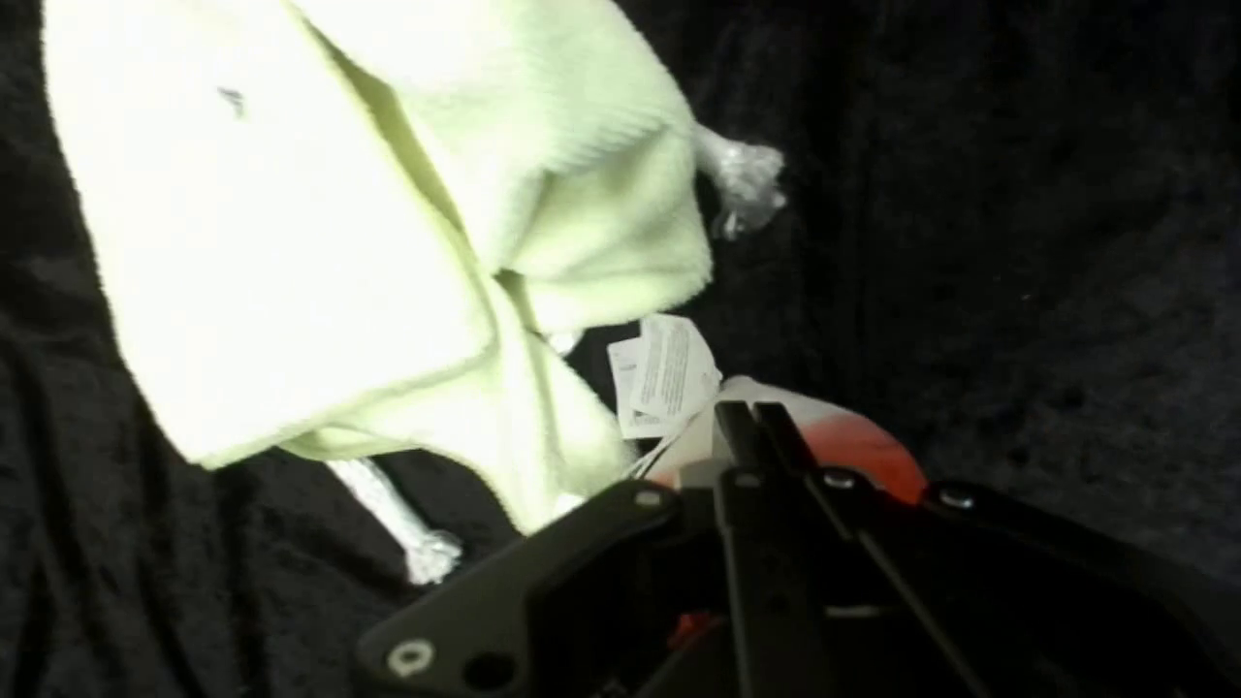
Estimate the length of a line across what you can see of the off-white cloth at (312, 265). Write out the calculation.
Real size ≈ 17.3 cm
Endpoints: (98, 265), (710, 265)
Size in the image = 710 - 98 = 612 px
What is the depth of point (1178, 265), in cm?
20.9
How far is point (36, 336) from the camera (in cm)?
26.7
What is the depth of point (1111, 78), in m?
0.197
